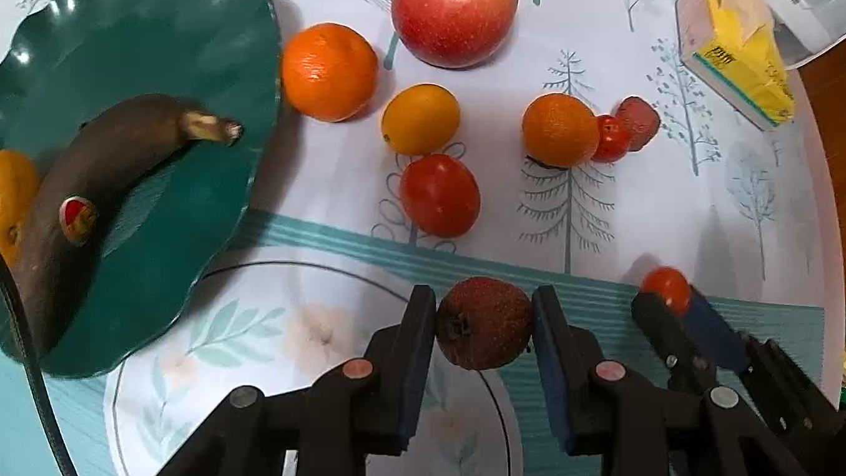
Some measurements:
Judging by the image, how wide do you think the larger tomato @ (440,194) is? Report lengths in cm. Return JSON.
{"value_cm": 3.7}
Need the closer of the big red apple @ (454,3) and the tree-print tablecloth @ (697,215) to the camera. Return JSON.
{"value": "big red apple"}
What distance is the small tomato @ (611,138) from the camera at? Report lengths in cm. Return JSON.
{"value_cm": 19.9}
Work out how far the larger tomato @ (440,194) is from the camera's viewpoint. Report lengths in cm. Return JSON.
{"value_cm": 15.3}
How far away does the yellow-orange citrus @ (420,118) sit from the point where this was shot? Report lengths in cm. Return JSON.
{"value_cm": 16.0}
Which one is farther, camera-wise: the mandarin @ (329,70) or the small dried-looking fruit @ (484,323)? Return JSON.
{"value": "mandarin"}
